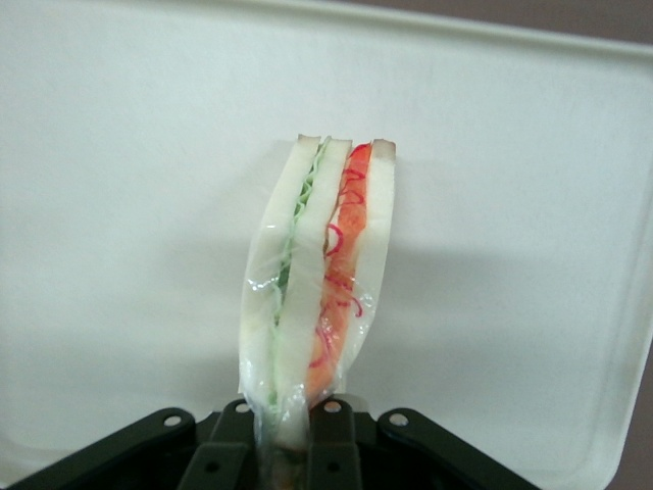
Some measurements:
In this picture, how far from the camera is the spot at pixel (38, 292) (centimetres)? Maybe 20 centimetres.
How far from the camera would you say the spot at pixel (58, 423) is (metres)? I'd say 0.22 metres.
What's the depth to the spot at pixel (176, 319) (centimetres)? About 21 centimetres.
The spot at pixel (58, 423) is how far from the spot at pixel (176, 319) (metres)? Estimated: 0.09 metres.
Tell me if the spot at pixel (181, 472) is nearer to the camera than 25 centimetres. Yes.
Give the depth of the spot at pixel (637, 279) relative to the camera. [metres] Looks like 0.22 metres.
